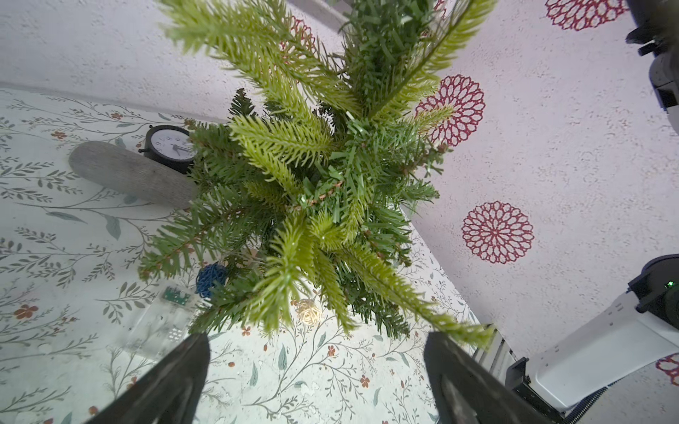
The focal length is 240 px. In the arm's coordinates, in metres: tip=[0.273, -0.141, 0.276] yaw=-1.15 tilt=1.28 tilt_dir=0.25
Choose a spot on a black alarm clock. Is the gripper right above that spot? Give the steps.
Black alarm clock: at (168, 147)
Spot straight below the gripper: (196, 413)
Gap right in the image ≈ -0.166 m
Gap up in the image ≈ 0.326 m
Image right, in the arm's axes = (cos(yaw), sin(yaw)) = (cos(-1.15), sin(-1.15)) = (0.408, -0.913)
Image up, in the arm's axes = (-sin(yaw), cos(yaw)) = (0.913, 0.408)
Move = gap right × image right + gap up × image up = -0.166 × (0.408, -0.913) + 0.326 × (0.913, 0.408) = (0.230, 0.285) m
New position = tip + move = (0.273, -0.141) + (0.230, 0.285) = (0.503, 0.144) m
Length of the move = √(0.230² + 0.285²) = 0.366 m
Lined up (within 0.02 m)? 0.366 ≥ 0.02, so no
